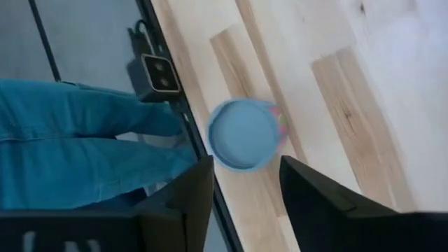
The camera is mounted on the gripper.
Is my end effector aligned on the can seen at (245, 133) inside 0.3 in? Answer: no
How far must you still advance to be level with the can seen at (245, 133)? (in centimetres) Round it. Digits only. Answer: 9
